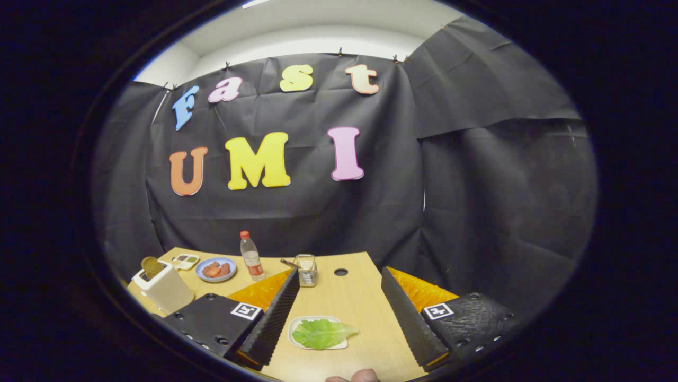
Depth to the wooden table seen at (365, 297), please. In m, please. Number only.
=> 0.440
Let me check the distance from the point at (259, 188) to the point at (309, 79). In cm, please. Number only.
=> 76.9
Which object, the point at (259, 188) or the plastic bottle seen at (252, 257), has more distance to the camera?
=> point at (259, 188)
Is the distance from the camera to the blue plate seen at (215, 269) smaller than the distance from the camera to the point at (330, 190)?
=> Yes.
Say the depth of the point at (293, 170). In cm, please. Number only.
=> 82.1
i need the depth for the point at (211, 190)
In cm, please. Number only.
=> 73.7
